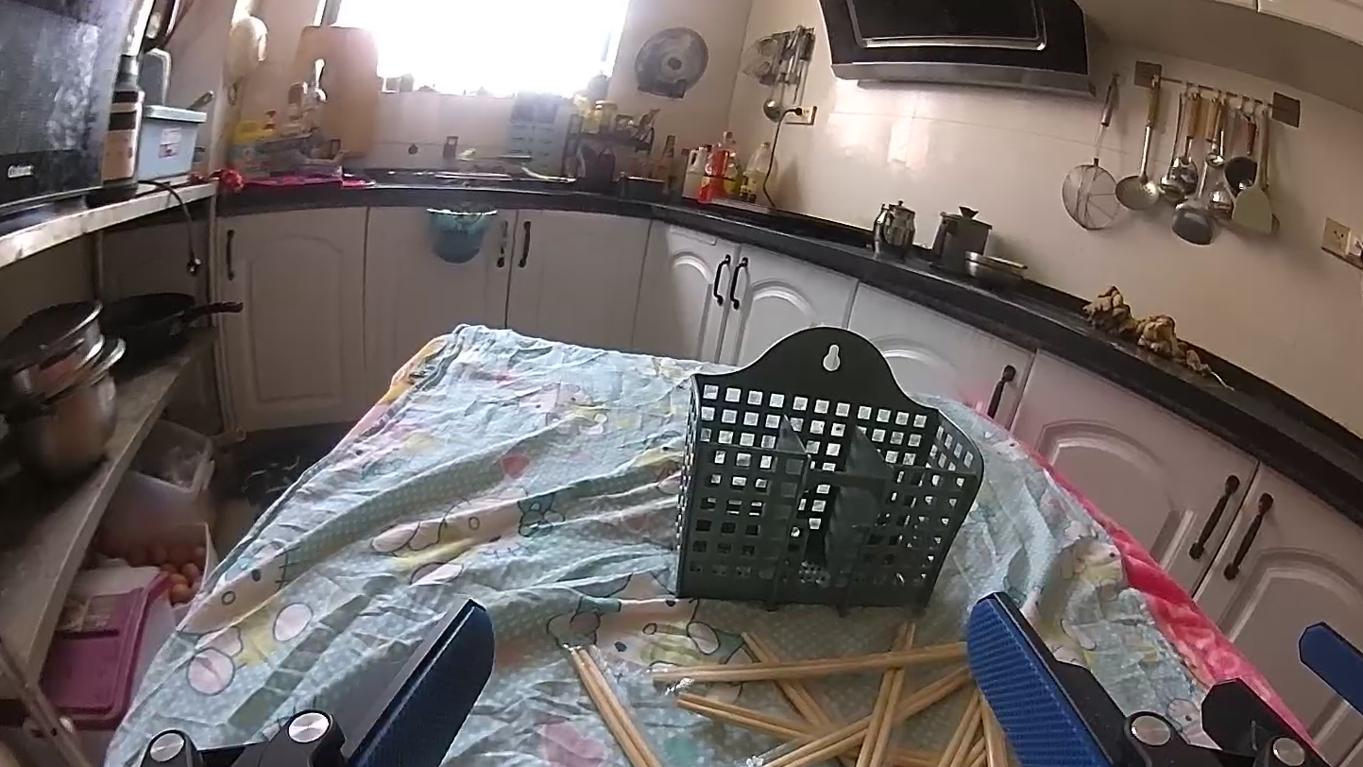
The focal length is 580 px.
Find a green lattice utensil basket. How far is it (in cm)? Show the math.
Location: (825, 485)
Edge pixels: (819, 603), (847, 330)
Size in pixels = √((847 − 819)² + (603 − 330)²) = 274 px
True size ≈ 17.5 cm
Depth = focal length × true size ÷ size in pixels = 580 × 17.5 ÷ 274 = 37.0 cm
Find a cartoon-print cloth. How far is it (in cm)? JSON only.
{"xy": [515, 473], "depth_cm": 43.7}
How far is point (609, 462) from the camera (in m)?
0.487
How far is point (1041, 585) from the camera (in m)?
0.402
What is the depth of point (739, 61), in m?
2.021
